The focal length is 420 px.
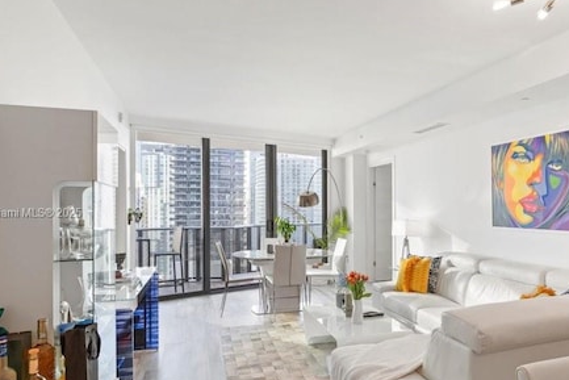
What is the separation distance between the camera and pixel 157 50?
3.90 meters

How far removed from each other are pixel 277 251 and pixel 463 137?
279 centimetres

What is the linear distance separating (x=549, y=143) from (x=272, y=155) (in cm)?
458

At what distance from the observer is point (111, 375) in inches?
94.9

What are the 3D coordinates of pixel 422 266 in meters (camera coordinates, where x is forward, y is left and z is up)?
(4.77, -1.63, -0.90)

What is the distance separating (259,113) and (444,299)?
358cm

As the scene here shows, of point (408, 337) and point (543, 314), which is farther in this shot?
point (408, 337)

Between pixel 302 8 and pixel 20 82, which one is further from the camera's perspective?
pixel 302 8

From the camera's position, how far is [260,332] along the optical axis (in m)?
4.78

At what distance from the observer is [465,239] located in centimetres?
504

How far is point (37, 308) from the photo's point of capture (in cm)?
185

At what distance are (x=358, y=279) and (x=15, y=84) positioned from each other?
2.93m

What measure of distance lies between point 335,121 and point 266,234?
2327 mm

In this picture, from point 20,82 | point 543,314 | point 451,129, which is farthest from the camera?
point 451,129

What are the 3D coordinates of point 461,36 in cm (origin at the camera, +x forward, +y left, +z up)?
(328, -142, 122)

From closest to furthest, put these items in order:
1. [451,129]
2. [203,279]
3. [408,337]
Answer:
[408,337] < [451,129] < [203,279]

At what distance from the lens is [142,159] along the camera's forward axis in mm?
6797

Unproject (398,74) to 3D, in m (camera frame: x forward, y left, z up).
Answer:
(4.26, -1.18, 1.18)

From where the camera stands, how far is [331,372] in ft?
8.79

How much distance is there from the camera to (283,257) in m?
5.42

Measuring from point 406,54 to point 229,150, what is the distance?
13.7 feet

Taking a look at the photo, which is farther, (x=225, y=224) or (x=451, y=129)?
(x=225, y=224)

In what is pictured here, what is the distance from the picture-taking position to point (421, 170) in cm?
612
